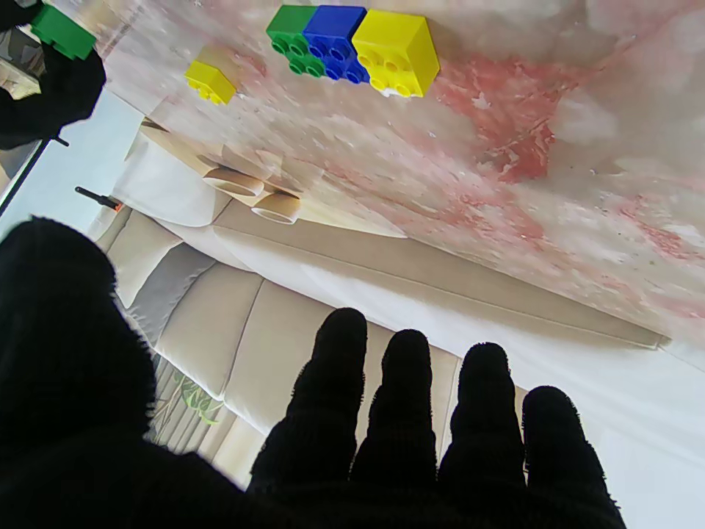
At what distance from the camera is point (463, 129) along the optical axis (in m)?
0.252

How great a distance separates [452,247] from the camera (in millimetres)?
524

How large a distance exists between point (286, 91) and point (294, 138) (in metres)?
0.105

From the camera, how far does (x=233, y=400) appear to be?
2.120ft

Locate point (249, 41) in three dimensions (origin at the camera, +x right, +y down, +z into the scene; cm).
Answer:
(-7.1, -15.5, 28.5)

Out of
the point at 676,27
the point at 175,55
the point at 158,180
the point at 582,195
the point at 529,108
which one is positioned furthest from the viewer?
the point at 158,180

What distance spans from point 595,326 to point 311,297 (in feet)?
1.339

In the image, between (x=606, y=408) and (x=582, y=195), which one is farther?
(x=606, y=408)

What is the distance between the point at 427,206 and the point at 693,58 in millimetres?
293

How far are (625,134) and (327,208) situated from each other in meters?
0.527

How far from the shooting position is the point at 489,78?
0.198 m

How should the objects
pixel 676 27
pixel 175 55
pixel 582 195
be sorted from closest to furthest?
pixel 676 27 < pixel 582 195 < pixel 175 55

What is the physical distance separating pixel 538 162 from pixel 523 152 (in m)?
0.012

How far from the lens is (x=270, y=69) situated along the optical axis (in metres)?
0.306

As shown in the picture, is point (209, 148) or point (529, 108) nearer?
point (529, 108)

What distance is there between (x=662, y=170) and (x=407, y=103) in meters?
0.147

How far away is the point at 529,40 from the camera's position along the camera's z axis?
0.164m

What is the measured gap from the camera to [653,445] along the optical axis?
39.9 centimetres

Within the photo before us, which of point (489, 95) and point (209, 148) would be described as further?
point (209, 148)

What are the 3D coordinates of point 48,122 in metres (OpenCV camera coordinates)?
(-0.235, -0.109, 0.320)

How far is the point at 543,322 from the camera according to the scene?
1.591 feet

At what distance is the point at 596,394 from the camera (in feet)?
1.428

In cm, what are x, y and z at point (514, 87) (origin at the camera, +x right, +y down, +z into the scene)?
(8.0, -8.7, 19.4)
